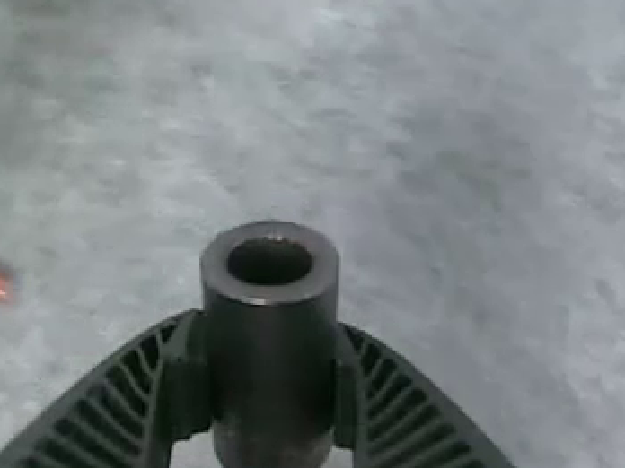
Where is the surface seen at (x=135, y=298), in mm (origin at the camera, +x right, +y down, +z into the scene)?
(-55, 20, 253)

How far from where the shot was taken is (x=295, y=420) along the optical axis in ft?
0.375

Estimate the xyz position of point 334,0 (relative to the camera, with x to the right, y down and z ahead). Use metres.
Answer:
(0.008, -0.080, 0.275)

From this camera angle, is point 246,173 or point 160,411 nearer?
point 160,411

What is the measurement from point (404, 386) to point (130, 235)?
16.5cm

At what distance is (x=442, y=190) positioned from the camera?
265mm

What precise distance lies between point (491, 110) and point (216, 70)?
0.093 metres

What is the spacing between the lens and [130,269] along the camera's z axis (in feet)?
0.836

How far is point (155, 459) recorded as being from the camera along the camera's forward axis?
0.095 meters

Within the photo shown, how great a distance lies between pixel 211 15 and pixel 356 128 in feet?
0.206

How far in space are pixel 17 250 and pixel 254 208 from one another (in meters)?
0.075

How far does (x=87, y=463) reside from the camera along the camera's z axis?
0.087m

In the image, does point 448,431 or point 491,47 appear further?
point 491,47

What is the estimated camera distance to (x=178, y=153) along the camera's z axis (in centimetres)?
26.3

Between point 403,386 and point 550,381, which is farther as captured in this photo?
point 550,381

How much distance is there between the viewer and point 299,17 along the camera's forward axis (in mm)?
274

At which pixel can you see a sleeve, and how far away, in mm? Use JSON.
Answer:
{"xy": [268, 316], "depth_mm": 101}

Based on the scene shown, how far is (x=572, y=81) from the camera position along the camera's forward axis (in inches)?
10.82
